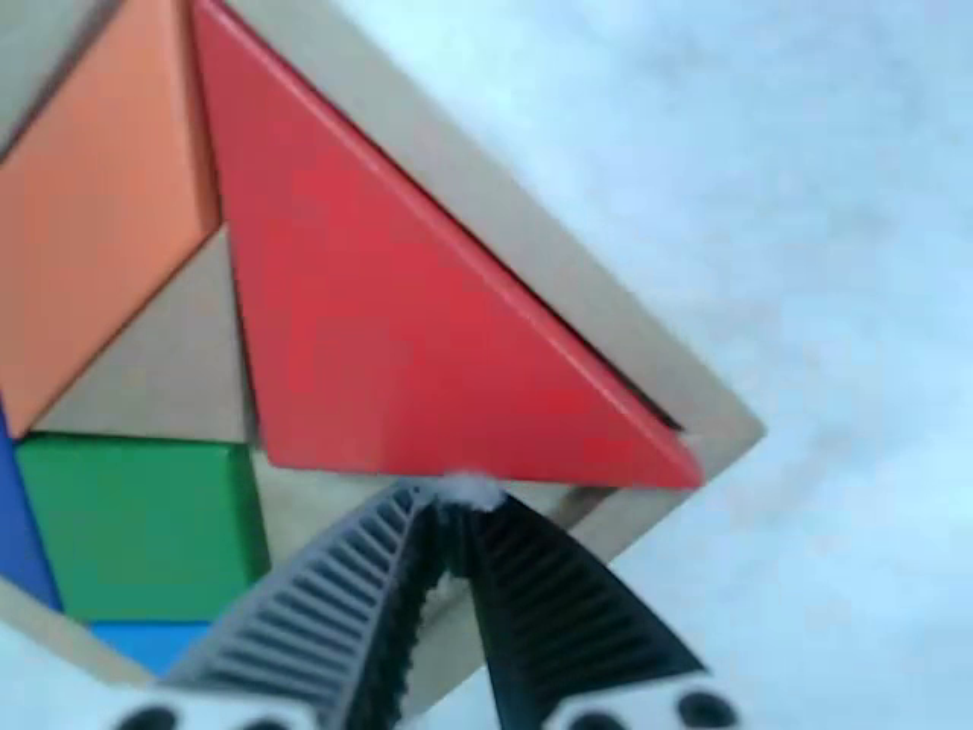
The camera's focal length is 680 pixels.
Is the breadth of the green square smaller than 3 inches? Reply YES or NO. YES
